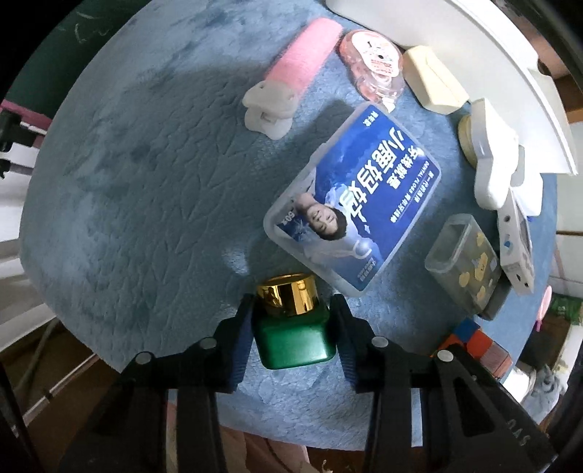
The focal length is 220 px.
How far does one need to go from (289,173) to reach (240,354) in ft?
0.356

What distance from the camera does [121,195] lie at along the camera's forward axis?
0.127 m

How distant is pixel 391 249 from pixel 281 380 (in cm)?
12.2

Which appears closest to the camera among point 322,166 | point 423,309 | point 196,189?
point 322,166

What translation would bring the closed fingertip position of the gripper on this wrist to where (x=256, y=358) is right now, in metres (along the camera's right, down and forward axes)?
(-0.025, 0.047, 0.013)

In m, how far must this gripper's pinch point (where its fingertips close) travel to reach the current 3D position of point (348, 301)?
0.043

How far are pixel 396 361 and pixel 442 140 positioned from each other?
0.606 ft

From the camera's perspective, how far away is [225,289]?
0.139m

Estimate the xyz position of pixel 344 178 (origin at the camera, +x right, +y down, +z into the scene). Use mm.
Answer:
(28, -34, 111)

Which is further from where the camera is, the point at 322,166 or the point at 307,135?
the point at 307,135

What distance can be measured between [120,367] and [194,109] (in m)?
0.223

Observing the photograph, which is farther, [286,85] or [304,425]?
[304,425]

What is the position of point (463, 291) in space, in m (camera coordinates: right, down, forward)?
(0.131, 0.037, 0.132)

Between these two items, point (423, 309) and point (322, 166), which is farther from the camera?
point (423, 309)

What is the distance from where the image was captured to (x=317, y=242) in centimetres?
11.5

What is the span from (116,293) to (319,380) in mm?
171

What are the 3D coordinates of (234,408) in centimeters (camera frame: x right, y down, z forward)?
(-4.7, 13.6, 14.4)

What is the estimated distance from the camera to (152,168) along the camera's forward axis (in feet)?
0.422

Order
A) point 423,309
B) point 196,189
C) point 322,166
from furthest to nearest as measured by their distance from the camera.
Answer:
point 423,309, point 196,189, point 322,166

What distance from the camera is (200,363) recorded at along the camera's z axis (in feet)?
0.206

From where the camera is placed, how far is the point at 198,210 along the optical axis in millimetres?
134

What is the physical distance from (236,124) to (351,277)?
122mm

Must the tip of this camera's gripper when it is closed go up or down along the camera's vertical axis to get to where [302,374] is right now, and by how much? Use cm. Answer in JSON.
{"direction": "down", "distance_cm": 6.3}

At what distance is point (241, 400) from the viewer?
0.471 feet

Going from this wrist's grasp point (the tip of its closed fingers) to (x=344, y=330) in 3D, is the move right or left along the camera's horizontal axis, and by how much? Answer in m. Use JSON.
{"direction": "right", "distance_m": 0.022}

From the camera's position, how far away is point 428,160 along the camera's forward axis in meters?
0.114

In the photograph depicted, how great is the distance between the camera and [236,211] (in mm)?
137
